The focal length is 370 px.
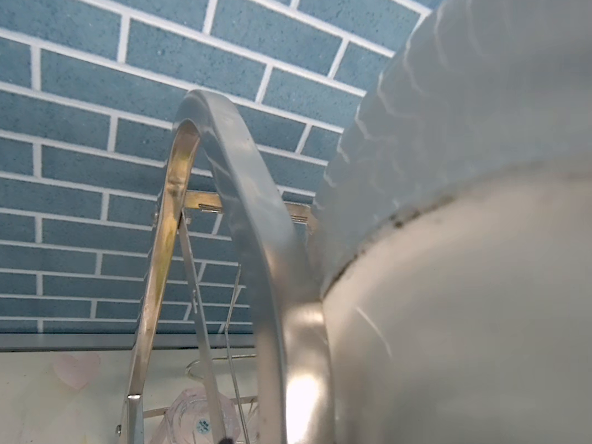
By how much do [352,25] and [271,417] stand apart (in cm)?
35.2

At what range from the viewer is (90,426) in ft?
1.31

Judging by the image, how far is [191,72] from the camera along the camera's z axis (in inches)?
13.08

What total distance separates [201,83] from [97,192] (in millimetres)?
152

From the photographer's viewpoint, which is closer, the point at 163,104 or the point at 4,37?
the point at 4,37

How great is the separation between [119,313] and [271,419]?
0.49 meters

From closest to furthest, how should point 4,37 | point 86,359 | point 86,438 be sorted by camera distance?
point 4,37 < point 86,438 < point 86,359

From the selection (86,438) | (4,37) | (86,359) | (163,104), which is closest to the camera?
(4,37)

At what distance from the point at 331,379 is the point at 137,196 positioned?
36.9 centimetres

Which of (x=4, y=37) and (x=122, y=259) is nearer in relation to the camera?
(x=4, y=37)

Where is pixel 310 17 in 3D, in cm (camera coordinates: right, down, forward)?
(1.0, -16.7, 33.7)

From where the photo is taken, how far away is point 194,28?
31.2cm

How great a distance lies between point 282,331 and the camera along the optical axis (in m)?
0.07

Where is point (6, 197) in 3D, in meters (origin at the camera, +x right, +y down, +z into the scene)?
(-0.285, -0.022, 0.349)

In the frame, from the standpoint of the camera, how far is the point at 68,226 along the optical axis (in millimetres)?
388

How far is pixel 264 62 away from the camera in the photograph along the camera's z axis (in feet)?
1.14

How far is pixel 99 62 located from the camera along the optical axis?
30.5cm

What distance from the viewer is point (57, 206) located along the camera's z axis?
0.37 meters

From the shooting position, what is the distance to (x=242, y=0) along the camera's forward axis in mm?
311

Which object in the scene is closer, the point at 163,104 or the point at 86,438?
the point at 163,104

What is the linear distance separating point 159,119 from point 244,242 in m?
0.31

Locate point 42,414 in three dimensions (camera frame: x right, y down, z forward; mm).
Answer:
(-283, 200, 389)

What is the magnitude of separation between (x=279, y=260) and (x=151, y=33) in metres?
0.30
